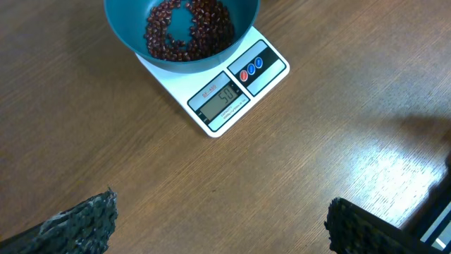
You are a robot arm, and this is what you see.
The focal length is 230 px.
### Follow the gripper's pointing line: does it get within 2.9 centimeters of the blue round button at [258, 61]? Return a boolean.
false

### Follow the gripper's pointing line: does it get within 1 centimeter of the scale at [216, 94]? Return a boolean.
false

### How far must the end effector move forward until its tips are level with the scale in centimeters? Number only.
22.8

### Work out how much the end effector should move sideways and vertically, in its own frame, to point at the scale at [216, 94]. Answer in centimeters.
1.2 to the left and 2.4 down

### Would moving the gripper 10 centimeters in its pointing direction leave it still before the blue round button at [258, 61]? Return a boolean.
true

